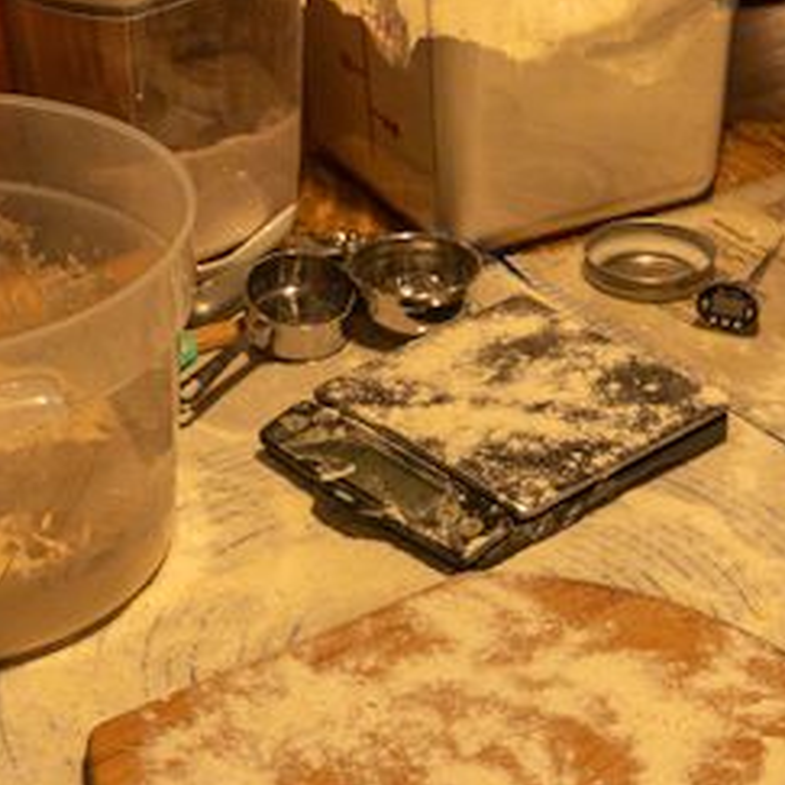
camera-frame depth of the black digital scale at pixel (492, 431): 171 centimeters
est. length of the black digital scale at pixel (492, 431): 24 centimeters
